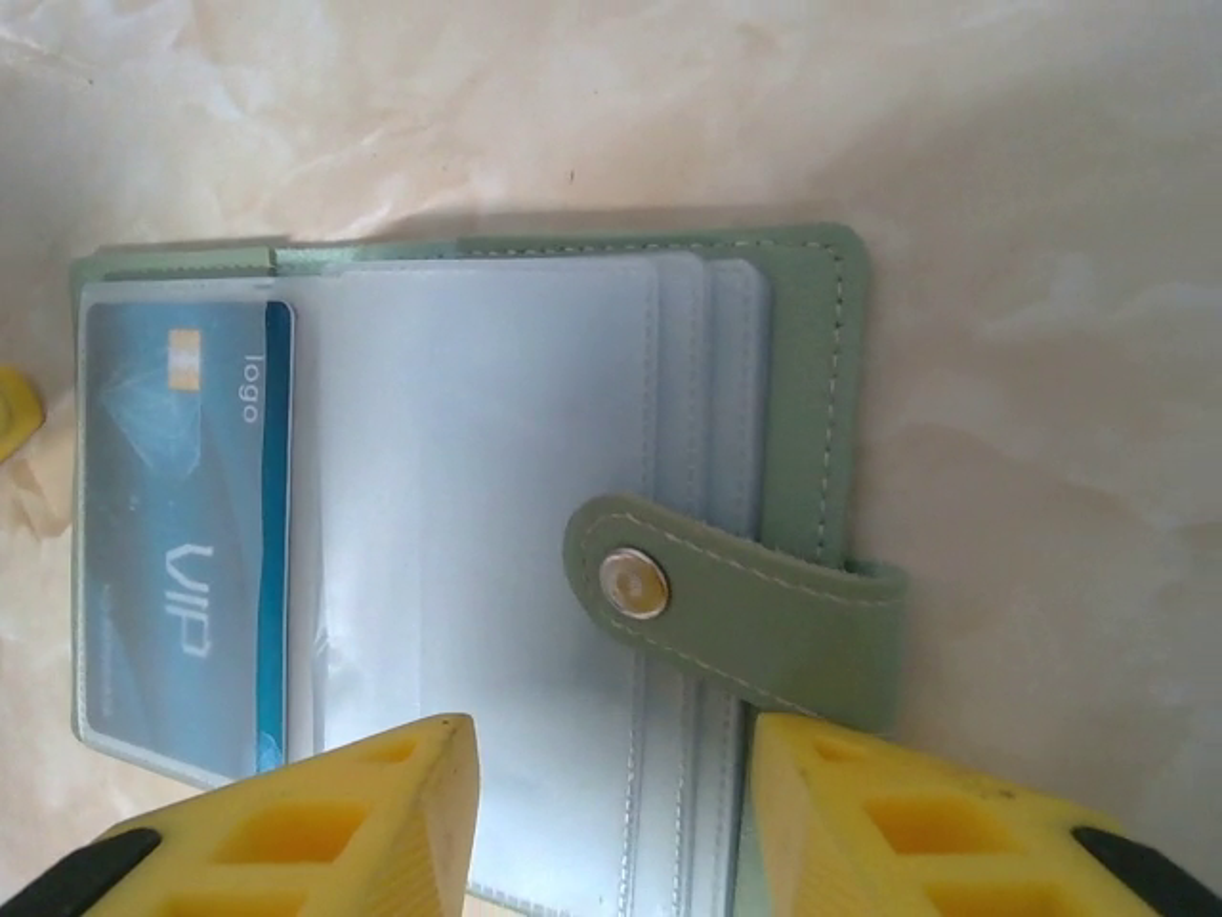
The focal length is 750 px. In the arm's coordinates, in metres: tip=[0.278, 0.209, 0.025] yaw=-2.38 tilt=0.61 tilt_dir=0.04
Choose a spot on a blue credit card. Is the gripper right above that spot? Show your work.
Blue credit card: at (184, 381)
Going straight down, the gripper lands at: (660, 713)
Error right in the image: about -0.090 m
Error up in the image: about 0.049 m
Image right, in the arm's axes = (cos(yaw), sin(yaw)) = (cos(-2.38), sin(-2.38)) = (-0.724, -0.690)
Image up, in the arm's axes = (-sin(yaw), cos(yaw)) = (0.690, -0.724)
Move = error right * image right + error up * image up = -0.090 * (-0.724, -0.690) + 0.049 * (0.690, -0.724) = (0.099, 0.027) m
Goal = tip + move = (0.278, 0.209) + (0.099, 0.027) = (0.377, 0.236) m
Length of the move = sqrt(0.099^2 + 0.027^2) = 0.103 m
Lined up (within 0.02 m)? 0.103 >= 0.02, so no
